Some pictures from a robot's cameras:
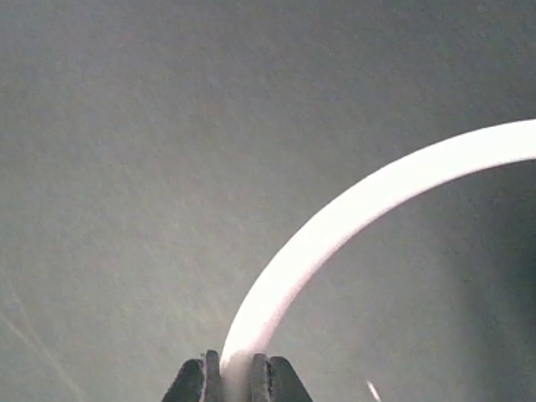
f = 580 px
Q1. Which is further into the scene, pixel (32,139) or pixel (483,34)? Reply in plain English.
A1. Pixel (32,139) is deeper.

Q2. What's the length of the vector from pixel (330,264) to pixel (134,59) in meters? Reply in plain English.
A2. Just about 0.093 m.

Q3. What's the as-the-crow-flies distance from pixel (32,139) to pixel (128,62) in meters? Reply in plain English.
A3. It comes to 0.051 m.

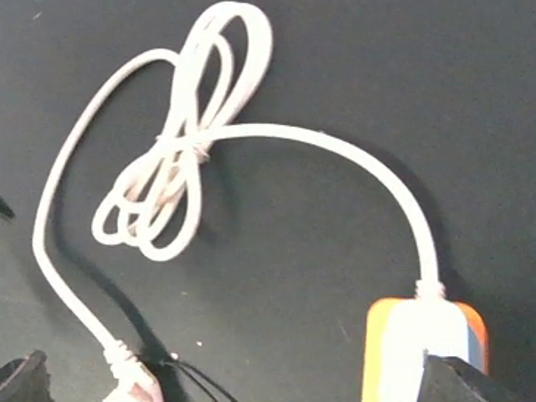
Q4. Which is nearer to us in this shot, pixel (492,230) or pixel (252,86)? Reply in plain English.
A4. Pixel (492,230).

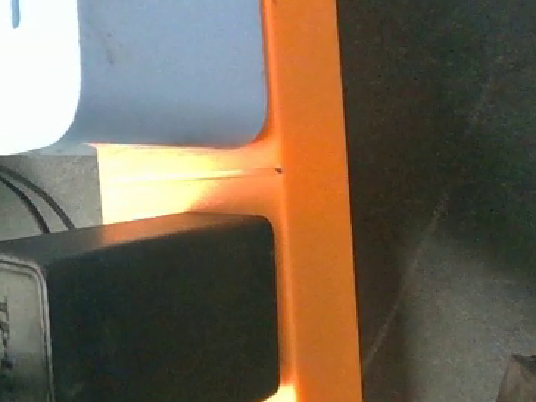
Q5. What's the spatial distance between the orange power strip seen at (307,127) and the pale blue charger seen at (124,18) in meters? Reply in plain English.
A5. Around 0.047 m, point to point.

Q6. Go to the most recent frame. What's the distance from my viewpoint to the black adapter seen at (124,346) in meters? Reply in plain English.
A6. Somewhere near 0.081 m.

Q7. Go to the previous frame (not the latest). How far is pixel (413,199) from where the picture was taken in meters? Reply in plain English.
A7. The depth is 0.300 m.

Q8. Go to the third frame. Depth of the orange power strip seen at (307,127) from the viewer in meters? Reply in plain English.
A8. 0.114 m or so.

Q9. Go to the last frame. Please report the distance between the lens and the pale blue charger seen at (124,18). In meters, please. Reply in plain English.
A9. I'd say 0.078 m.

